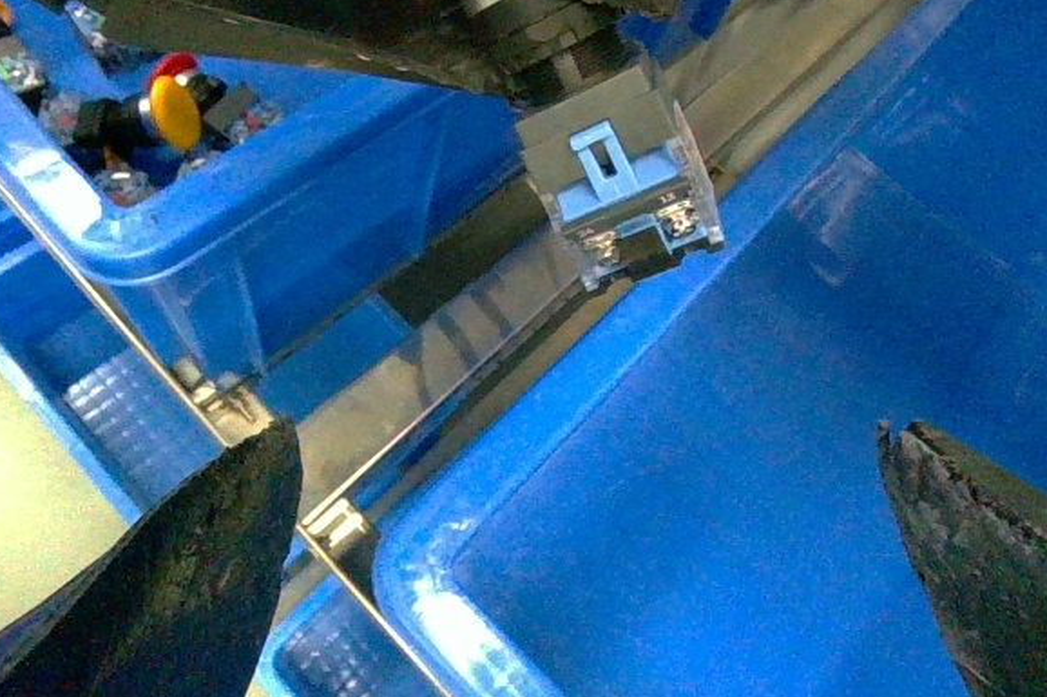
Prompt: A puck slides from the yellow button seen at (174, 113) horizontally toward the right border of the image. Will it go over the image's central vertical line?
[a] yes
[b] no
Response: a

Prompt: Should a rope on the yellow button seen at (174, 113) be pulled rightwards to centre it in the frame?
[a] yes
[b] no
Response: a

